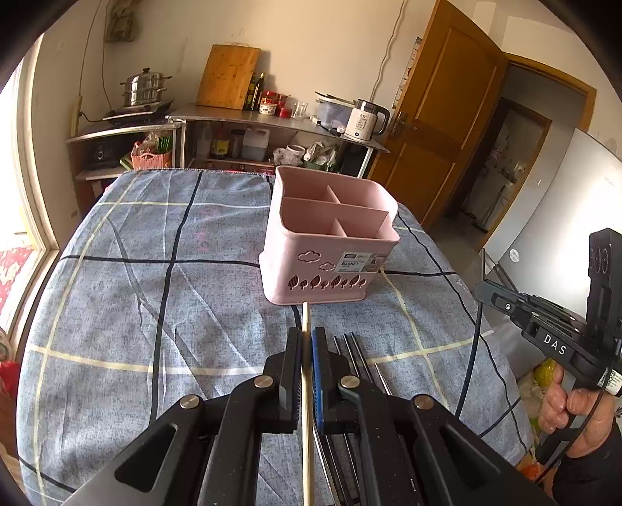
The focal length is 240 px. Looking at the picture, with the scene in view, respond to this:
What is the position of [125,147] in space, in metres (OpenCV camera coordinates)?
(-1.018, -0.696, 0.901)

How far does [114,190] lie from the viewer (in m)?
0.365

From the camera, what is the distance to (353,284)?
1.044 ft

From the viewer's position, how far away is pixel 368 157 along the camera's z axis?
1.210 m

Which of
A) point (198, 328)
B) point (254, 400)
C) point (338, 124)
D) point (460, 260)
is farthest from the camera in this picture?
point (460, 260)

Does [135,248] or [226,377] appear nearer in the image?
[226,377]

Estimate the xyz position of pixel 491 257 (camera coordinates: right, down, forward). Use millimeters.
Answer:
(2196, -186, 2247)

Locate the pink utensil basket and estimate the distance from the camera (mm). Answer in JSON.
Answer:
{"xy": [329, 238], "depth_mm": 237}

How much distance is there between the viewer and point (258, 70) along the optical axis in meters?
1.065

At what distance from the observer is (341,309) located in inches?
12.37

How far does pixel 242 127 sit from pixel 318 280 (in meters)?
1.387

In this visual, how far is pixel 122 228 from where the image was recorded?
301mm

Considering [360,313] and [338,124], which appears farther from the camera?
[338,124]

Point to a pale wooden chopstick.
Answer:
[306, 319]

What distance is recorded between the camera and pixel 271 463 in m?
0.163

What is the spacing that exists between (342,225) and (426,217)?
181.1 centimetres

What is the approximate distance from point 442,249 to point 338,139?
5.425 feet

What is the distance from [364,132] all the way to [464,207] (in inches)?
106.04

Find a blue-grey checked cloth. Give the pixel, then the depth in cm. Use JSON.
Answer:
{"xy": [156, 296], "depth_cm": 24.6}

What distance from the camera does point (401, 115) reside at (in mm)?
1126
